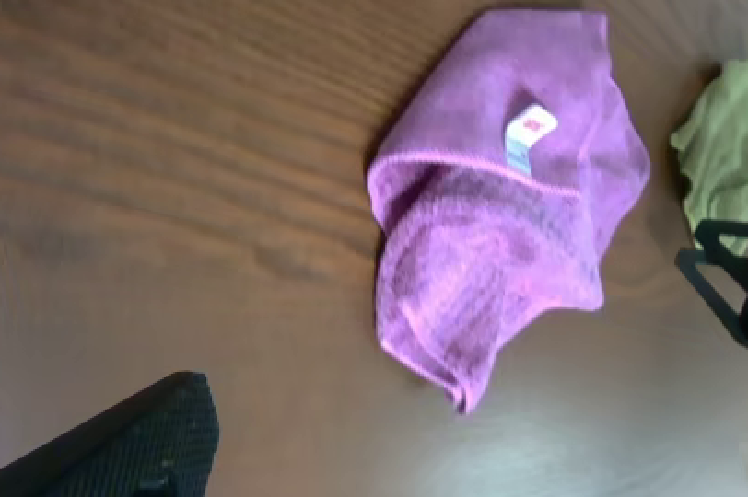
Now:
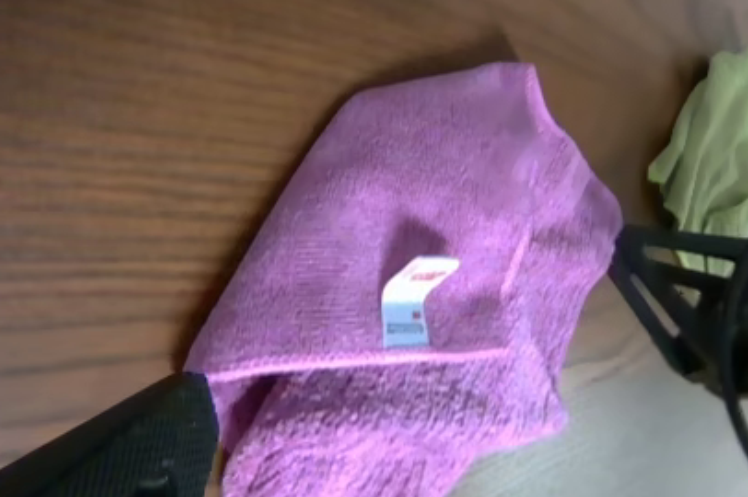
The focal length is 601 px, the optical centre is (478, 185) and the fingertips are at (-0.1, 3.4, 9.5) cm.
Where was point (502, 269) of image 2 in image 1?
[578, 142]
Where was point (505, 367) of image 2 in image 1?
[574, 215]
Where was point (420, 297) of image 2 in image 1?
[528, 143]
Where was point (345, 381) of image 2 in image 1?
[479, 183]
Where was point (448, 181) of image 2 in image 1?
[551, 70]
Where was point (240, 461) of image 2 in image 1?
[404, 227]
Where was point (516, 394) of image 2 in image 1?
[579, 240]
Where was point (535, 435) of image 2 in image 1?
[586, 289]
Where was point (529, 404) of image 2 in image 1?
[584, 258]
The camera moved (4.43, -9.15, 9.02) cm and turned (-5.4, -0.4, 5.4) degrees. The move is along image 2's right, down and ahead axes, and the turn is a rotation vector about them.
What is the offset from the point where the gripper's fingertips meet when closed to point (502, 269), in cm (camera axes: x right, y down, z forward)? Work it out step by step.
Same point in image 1: (578, 142)
Lens distortion: small
Corrected for the turn = (578, 142) rotated by (5.4, 0.4, -5.4) degrees = (576, 75)
Shift in y = 75 - 269 = -194 px
Pixels from centre = 75 - 185 = -110 px
Depth = (focal length * move down - pixels from centre * move ahead) / shift = (601 * (-9.15) - (-110) * 9.02) / (-194) = (-5499.15 - (-992.2)) / (-194) = -4506.95 / (-194) = 23.2 cm
Right of the camera = (x - centre x) * depth / focal length = (502 - 478) * 23.2 / 601 = 0.9 cm
Down from the camera = (y - centre y) * depth / focal length = (269 - 185) * 23.2 / 601 = 3.2 cm
Offset = (right, down, depth) - fingertips = (0.9, 3.2, 23.2) - (-0.1, 3.4, 9.5) = (1.0, -0.2, 13.7) cm
Would closing now pinch that exact spot? no
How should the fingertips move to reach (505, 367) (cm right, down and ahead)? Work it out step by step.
Same point in image 1: (574, 215)
Lens distortion: small
Corrected for the turn = (574, 215) rotated by (5.4, 0.4, -5.4) degrees = (578, 149)
Shift in y = 149 - 367 = -218 px
Pixels from centre = 149 - 185 = -36 px
Depth = (focal length * move down - pixels from centre * move ahead) / shift = (601 * (-9.15) - (-36) * 9.02) / (-218) = (-5499.15 - (-324.72)) / (-218) = -5174.43 / (-218) = 23.7 cm
Right of the camera = (x - centre x) * depth / focal length = (505 - 478) * 23.7 / 601 = 1.1 cm
Down from the camera = (y - centre y) * depth / focal length = (367 - 185) * 23.7 / 601 = 7.2 cm
Offset = (right, down, depth) - fingertips = (1.1, 7.2, 23.7) - (-0.1, 3.4, 9.5) = (1.2, 3.8, 14.2) cm
Would closing now pinch that exact spot? no
